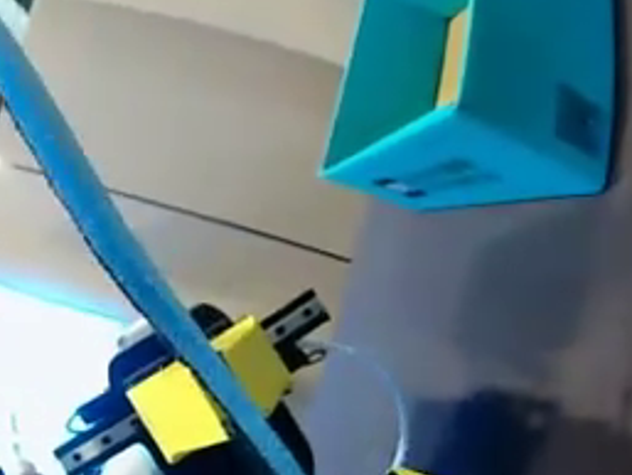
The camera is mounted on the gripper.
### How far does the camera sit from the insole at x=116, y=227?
About 100 millimeters.

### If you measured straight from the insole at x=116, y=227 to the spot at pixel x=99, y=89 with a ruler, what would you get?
About 1817 millimeters.

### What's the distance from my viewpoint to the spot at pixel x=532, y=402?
About 360 millimeters.

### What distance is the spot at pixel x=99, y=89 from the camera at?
About 1684 millimeters.

